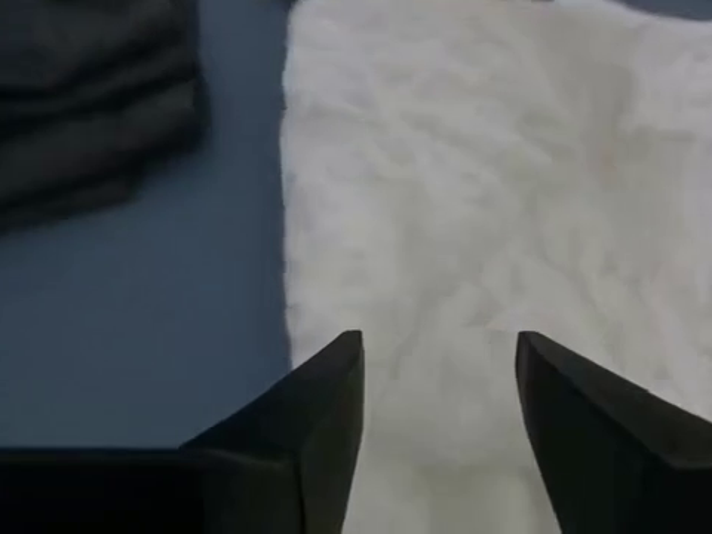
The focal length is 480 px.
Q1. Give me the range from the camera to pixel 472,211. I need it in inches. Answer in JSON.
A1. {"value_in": 8.5}

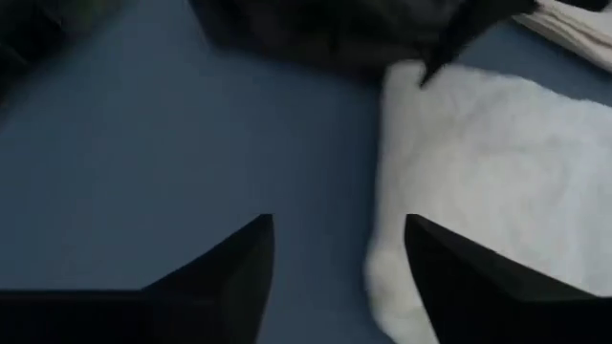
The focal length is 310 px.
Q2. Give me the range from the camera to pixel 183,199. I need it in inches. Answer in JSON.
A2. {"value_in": 9.5}

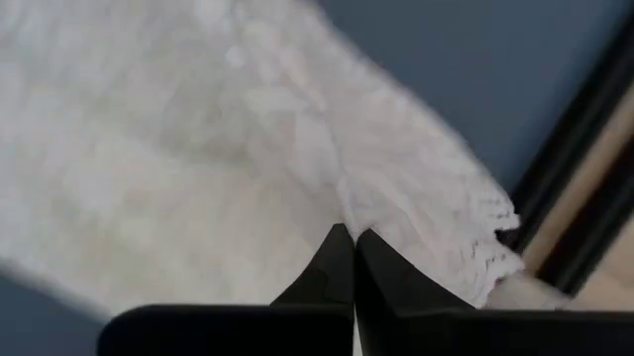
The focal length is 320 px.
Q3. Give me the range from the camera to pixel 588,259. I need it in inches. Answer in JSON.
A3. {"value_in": 10.1}

